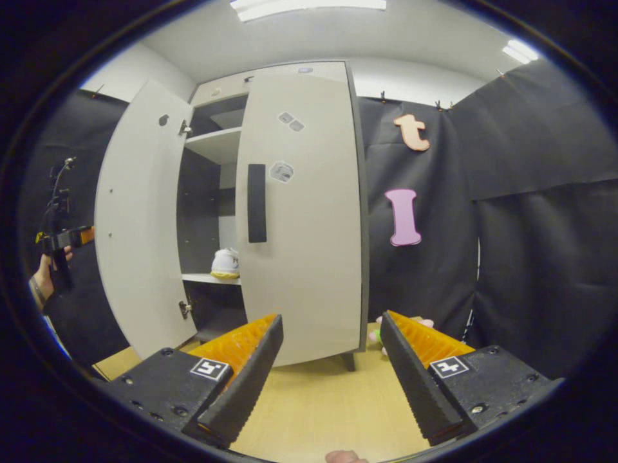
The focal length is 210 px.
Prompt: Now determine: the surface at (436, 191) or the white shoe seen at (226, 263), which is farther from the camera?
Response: The surface at (436, 191)

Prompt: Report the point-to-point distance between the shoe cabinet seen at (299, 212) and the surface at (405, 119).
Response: 103.5 centimeters

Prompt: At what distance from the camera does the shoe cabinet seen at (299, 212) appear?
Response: 40.4 centimeters

